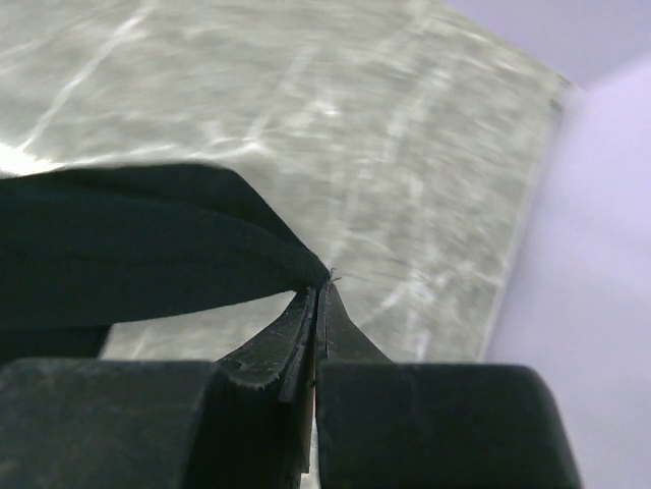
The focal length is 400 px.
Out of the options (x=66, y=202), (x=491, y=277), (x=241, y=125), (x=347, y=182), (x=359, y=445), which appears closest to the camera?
(x=359, y=445)

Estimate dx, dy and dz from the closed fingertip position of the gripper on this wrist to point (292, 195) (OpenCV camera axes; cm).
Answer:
(-2.7, -5.6, 17.0)

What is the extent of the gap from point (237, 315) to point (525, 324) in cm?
26.0

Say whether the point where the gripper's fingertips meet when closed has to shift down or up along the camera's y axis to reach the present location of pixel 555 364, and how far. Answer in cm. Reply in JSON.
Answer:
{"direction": "down", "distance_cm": 8.1}

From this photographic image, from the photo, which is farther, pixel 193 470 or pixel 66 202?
pixel 66 202

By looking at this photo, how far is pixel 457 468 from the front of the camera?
0.029m

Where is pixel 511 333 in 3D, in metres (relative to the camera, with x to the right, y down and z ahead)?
(0.167, 0.086, 0.373)

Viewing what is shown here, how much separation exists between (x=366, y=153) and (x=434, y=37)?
0.130m

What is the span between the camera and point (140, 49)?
0.292 meters

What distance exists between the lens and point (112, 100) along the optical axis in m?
0.286

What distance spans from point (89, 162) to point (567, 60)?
0.429 meters

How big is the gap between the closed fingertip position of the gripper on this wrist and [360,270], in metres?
0.186

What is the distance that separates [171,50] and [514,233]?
0.332m

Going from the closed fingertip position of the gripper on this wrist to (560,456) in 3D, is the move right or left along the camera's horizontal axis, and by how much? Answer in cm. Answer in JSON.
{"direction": "right", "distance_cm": 2.2}

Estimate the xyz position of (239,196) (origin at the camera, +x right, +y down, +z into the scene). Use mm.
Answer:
(-72, -35, 308)

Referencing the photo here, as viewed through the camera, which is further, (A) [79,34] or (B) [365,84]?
(B) [365,84]

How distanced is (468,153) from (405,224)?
9.3cm

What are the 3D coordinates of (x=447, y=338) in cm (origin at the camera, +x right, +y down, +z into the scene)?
(10.0, 8.5, 35.2)

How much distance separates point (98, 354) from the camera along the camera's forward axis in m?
0.278

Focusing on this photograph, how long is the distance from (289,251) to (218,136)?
10.4 cm

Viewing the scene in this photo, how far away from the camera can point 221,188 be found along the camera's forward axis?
0.997 ft

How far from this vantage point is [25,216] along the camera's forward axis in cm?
26.6

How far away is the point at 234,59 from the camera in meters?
0.310

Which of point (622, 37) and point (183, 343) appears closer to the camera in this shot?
point (183, 343)

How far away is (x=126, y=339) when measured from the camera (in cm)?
28.3

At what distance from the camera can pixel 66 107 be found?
277 mm

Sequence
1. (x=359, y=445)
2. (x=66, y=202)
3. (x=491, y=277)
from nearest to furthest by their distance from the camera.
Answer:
1. (x=359, y=445)
2. (x=66, y=202)
3. (x=491, y=277)
